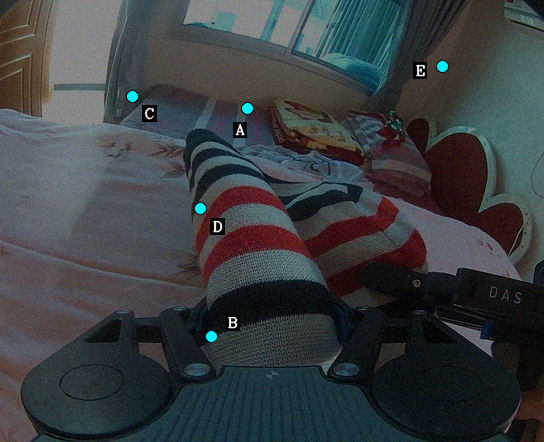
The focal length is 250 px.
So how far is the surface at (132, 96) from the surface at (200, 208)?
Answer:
1749 millimetres.
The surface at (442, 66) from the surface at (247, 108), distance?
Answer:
1705 millimetres.
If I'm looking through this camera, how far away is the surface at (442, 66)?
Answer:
1425 millimetres.
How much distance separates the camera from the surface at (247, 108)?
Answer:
1547 millimetres.
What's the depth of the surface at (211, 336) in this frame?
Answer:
110 millimetres.
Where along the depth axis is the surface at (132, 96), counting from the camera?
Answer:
1341 millimetres.
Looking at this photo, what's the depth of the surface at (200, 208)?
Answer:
163 millimetres.
